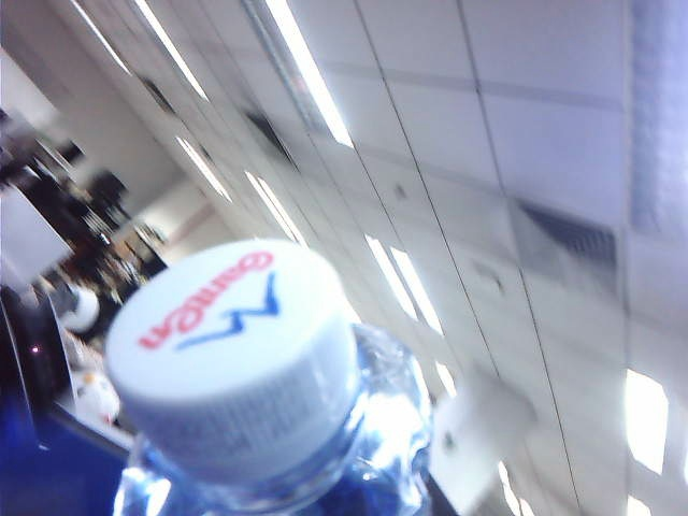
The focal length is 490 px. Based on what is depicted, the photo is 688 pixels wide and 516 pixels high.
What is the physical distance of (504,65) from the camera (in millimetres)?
1874

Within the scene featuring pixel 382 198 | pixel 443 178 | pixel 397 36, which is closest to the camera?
pixel 397 36

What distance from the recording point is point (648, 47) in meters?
1.42

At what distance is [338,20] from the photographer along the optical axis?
2.45 m

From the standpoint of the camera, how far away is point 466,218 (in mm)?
2832

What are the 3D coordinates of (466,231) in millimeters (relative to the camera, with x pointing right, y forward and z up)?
(695, 2933, 149)

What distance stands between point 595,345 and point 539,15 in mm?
1836

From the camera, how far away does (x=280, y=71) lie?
3247 millimetres

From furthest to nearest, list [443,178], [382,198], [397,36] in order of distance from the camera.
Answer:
[382,198] > [443,178] > [397,36]

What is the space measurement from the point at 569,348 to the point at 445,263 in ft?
3.10

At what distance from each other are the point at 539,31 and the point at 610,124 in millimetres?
402

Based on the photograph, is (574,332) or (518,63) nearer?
(518,63)

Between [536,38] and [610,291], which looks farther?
[610,291]

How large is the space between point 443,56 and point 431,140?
1.747 ft

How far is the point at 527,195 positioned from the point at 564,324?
93.4cm

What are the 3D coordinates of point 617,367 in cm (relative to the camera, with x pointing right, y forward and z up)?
(146.2, 268.6, -60.5)

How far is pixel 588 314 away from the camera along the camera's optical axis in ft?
8.41

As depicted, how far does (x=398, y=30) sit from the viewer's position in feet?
7.18

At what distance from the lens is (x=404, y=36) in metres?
2.18

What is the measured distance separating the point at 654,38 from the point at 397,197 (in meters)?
1.99

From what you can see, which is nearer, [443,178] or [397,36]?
[397,36]

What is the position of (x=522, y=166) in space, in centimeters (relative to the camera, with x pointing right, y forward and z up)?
(76.8, 217.9, 40.2)

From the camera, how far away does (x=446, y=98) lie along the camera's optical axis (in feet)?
7.40
